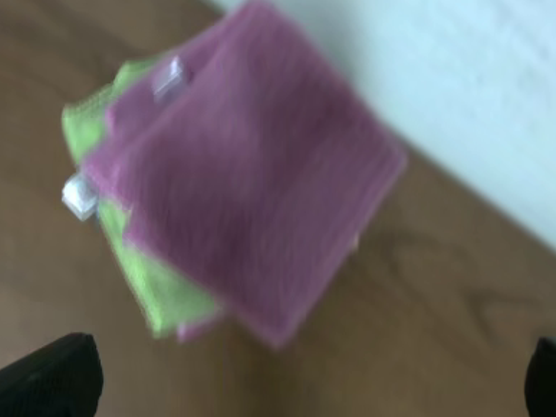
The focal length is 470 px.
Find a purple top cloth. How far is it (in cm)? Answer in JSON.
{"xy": [242, 173], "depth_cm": 25.2}
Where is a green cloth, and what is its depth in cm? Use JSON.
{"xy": [158, 288], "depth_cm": 26.9}
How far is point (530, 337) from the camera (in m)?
0.479
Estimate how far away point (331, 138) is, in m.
0.277
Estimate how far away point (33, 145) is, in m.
0.313
